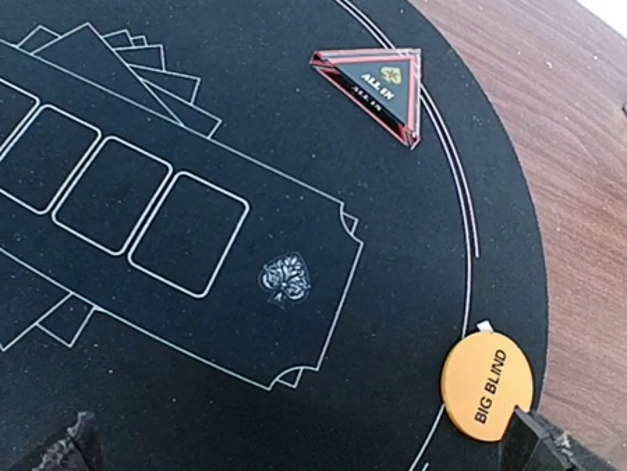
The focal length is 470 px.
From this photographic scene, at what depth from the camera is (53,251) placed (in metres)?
0.160

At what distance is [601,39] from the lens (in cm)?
38.1

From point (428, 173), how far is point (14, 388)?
204 mm

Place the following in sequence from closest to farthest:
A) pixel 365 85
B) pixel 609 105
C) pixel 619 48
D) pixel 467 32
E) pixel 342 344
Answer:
1. pixel 342 344
2. pixel 365 85
3. pixel 467 32
4. pixel 609 105
5. pixel 619 48

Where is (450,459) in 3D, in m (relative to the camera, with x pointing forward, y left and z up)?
(0.174, -0.056, -0.092)

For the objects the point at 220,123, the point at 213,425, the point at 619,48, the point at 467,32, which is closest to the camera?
the point at 213,425

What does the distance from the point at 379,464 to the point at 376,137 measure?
0.491 ft

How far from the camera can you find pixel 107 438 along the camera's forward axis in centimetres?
14.2

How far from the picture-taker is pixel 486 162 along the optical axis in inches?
9.68

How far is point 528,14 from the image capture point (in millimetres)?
344

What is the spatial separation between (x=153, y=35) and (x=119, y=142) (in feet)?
0.221

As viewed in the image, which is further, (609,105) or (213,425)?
(609,105)

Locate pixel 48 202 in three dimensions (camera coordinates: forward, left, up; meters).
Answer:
(0.166, 0.104, 0.011)

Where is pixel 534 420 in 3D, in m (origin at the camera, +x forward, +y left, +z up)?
(0.088, -0.047, -0.040)

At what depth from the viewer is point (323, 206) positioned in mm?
204

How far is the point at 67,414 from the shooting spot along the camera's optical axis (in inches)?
5.51

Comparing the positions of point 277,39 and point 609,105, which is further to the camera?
point 609,105

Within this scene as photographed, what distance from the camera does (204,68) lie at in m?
0.214

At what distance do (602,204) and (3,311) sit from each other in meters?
0.331

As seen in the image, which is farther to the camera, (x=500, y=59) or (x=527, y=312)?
(x=500, y=59)

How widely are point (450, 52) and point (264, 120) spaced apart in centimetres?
14.3

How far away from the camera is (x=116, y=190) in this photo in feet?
0.582
